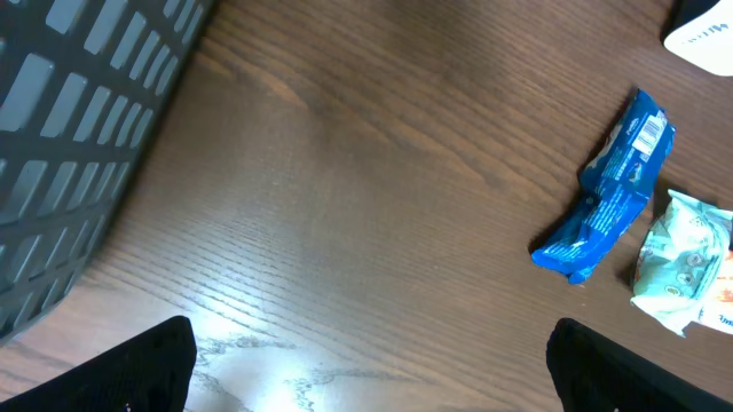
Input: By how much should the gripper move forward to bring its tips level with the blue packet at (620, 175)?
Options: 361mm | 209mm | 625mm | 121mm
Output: 209mm
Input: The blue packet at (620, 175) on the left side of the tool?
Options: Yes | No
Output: No
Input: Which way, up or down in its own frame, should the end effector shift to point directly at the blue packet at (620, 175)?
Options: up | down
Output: down
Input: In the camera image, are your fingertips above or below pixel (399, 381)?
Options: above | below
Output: above
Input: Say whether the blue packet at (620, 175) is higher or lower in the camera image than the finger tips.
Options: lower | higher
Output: higher
